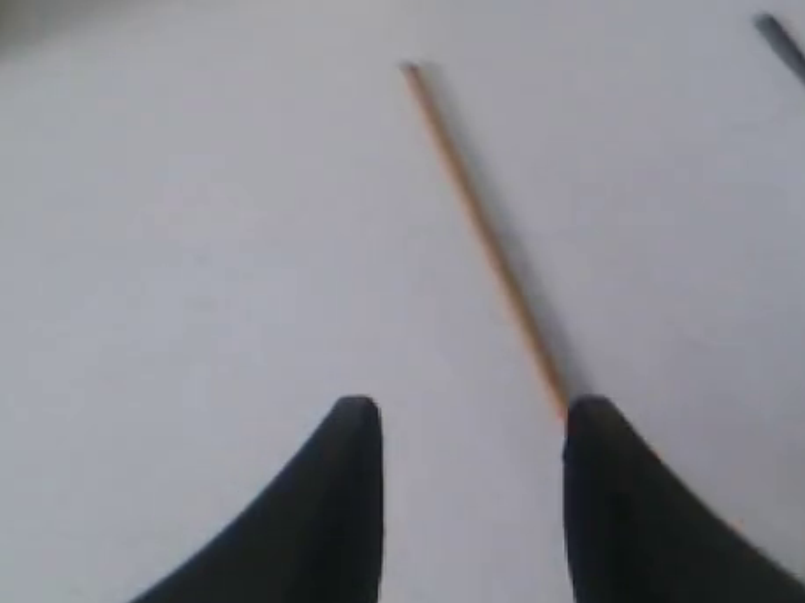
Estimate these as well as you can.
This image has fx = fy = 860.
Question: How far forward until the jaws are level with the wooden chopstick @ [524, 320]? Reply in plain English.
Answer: The gripper's remaining advance to be level with the wooden chopstick @ [524, 320] is 185 mm.

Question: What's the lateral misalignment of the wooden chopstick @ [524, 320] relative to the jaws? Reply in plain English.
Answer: The off-center distance of the wooden chopstick @ [524, 320] from the gripper centerline is 22 mm right.

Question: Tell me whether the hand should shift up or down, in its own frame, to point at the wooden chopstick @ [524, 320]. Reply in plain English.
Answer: In the gripper's own frame, pointing straight at the wooden chopstick @ [524, 320] requires the gripper to move down.

